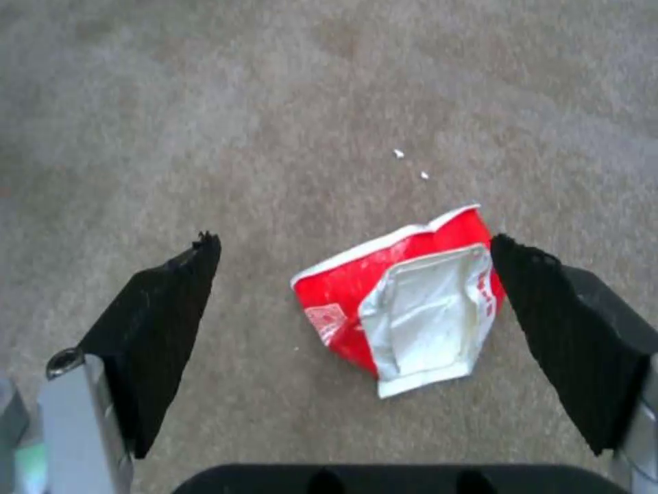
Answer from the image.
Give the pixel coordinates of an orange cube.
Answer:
I don't see the orange cube anywhere in the frame.
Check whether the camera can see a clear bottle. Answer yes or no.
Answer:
no
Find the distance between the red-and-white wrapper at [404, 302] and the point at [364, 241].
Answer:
About 0.081 metres, straight-line.
